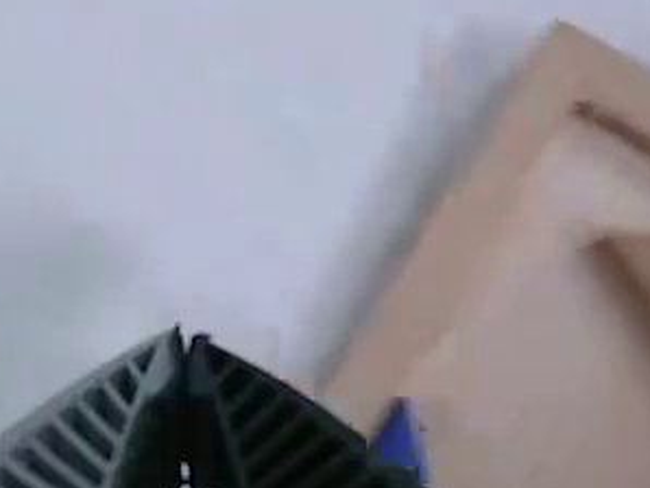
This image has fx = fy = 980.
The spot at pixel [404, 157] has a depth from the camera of 18.7 cm.
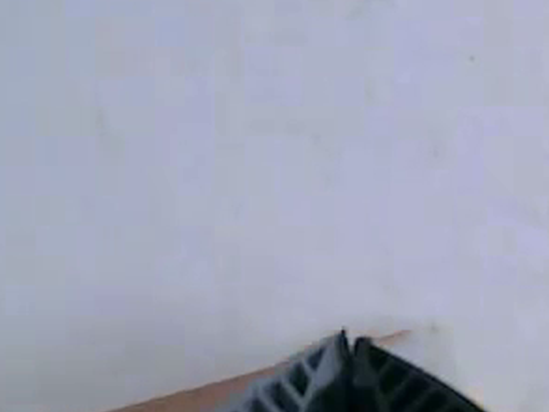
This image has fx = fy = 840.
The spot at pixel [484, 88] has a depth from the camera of 19.6 cm.
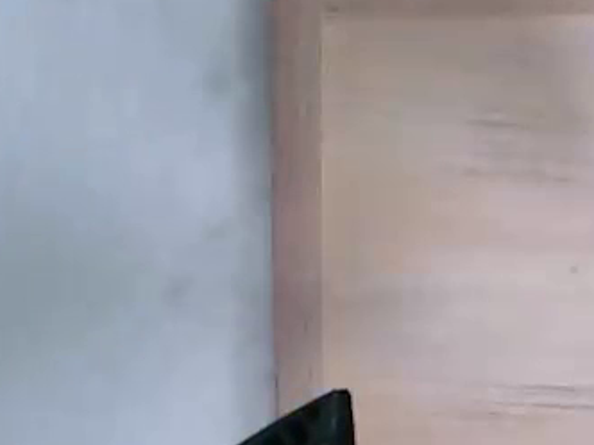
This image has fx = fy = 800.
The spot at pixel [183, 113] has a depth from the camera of 16.6 cm.
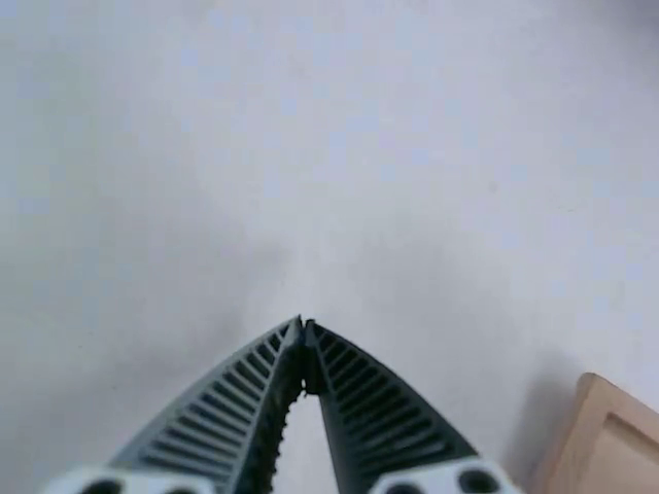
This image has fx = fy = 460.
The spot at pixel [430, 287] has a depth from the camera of 18.8 cm.
